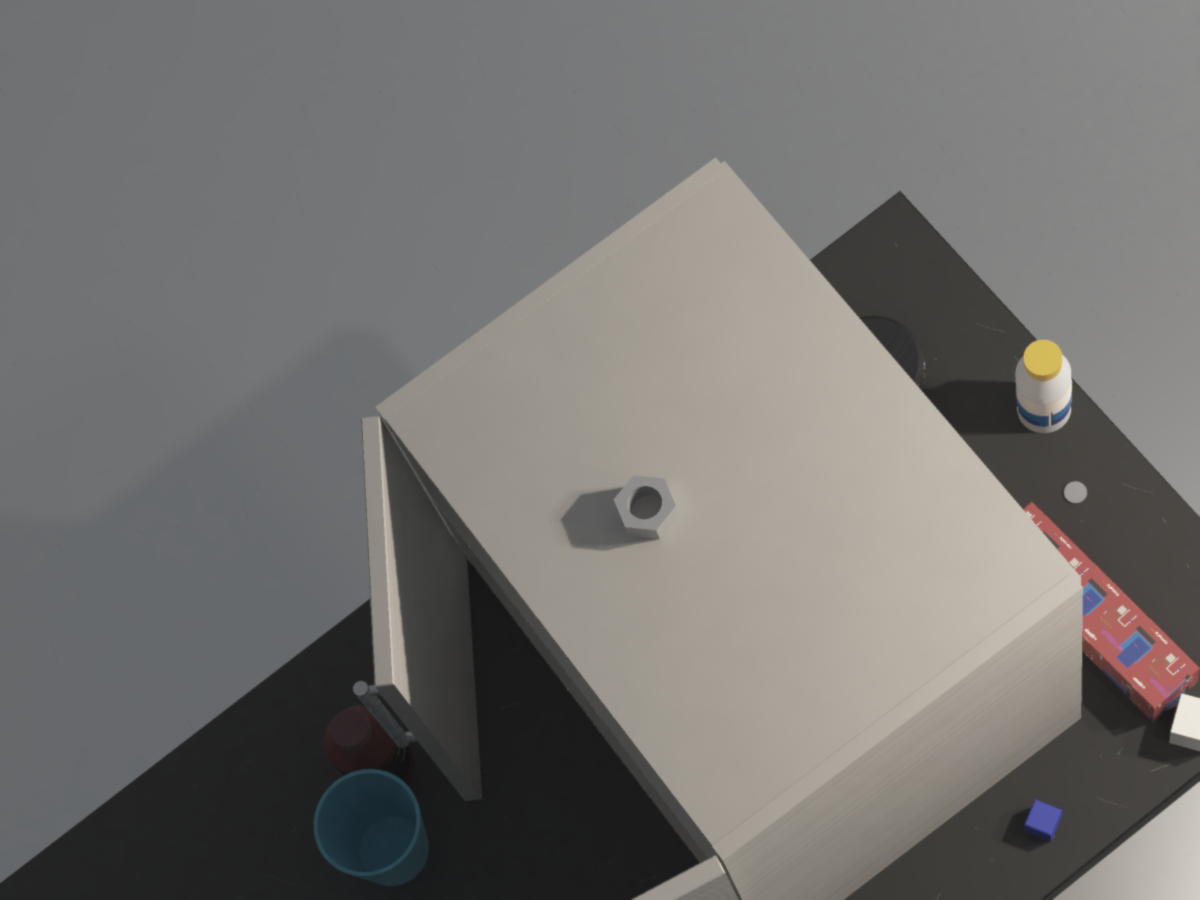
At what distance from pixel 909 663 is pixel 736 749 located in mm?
132

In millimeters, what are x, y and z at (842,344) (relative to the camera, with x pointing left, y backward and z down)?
(-173, -2191, -75)

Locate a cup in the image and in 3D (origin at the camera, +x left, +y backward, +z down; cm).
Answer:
[372, 828], at (18.4, -247.9, 30.5)

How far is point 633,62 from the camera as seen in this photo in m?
3.453

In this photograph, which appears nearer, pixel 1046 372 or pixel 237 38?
pixel 1046 372

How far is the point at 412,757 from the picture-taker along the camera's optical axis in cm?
249.3

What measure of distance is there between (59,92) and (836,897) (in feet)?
5.261

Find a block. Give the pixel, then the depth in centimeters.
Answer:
(1042,820), 238.5 centimeters

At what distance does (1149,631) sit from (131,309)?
1437 millimetres

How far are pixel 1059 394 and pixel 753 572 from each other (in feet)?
1.365

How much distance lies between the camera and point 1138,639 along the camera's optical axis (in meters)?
2.404

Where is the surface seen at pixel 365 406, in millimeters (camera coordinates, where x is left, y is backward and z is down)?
(256, -3357, -48)

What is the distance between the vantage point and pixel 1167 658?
2396 millimetres

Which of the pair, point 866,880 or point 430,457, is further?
point 866,880

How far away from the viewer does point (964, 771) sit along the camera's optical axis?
2.321 m

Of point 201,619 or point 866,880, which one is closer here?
point 866,880

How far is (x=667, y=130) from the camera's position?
3.418 meters

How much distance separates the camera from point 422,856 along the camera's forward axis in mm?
2437

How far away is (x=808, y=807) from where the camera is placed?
6.918 feet
